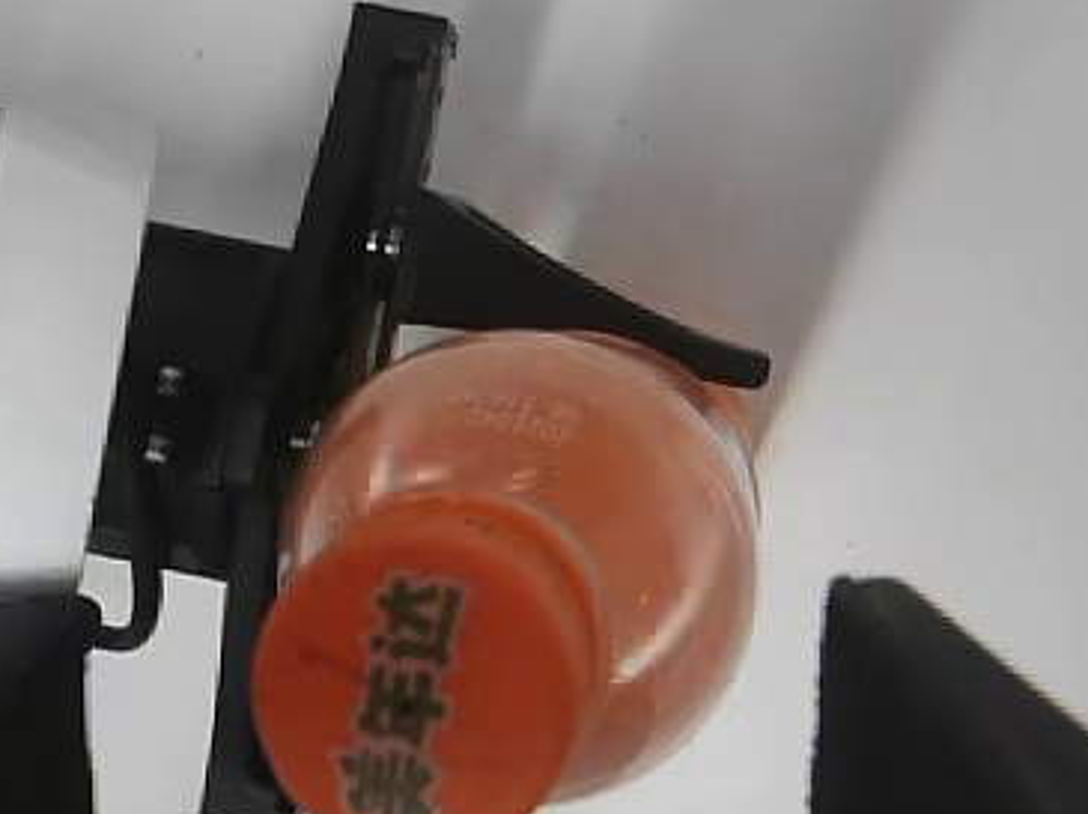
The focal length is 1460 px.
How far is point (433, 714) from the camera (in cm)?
12.6
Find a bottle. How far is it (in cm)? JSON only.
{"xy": [508, 621], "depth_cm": 12.6}
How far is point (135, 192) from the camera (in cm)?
20.3
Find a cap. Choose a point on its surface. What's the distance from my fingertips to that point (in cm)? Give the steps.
Where the fingertips would meet: pixel (457, 695), depth: about 12.1 cm
Cap: pixel (427, 660), depth: about 12.6 cm
Forward = object depth - fingertip depth = 12.6 - 12.1 = 0.5 cm
Right of the fingertips: about -0.3 cm
Down from the fingertips: about -0.2 cm
Straight-line distance = sqrt(forward^2 + right^2 + down^2) = sqrt(0.5^2 + (-0.3)^2 + (-0.2)^2) = 0.6 cm
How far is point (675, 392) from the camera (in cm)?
19.7
